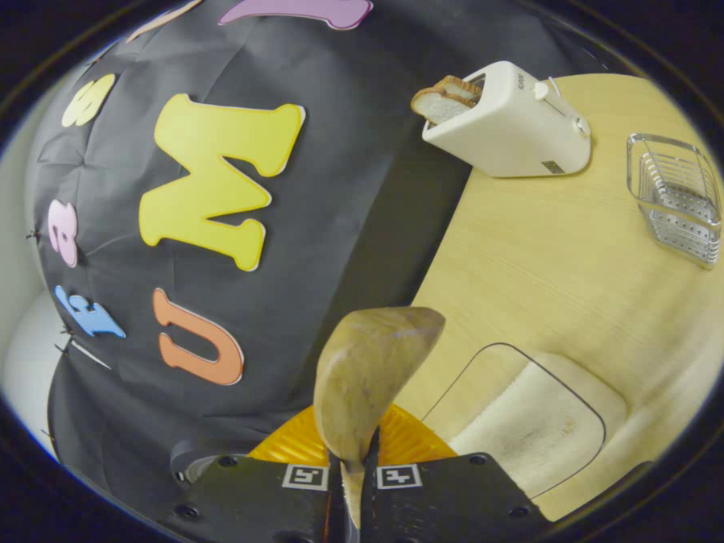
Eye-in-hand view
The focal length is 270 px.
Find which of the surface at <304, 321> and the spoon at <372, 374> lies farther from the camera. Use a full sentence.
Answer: Between the surface at <304, 321> and the spoon at <372, 374>, the more distant from the lens is the surface at <304, 321>.
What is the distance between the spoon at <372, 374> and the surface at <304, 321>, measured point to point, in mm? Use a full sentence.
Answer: The segment joining the spoon at <372, 374> and the surface at <304, 321> has a length of 506 millimetres.
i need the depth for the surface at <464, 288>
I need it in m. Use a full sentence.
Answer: The distance between the lens and the surface at <464, 288> is 0.444 metres.
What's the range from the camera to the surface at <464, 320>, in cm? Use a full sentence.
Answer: The distance from the camera to the surface at <464, 320> is 41.2 centimetres.
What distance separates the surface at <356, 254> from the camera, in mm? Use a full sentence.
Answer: In this image, the depth of the surface at <356, 254> is roughly 503 millimetres.
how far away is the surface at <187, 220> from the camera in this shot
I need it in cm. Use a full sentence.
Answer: The estimated depth of the surface at <187, 220> from the camera is 42.8 centimetres.
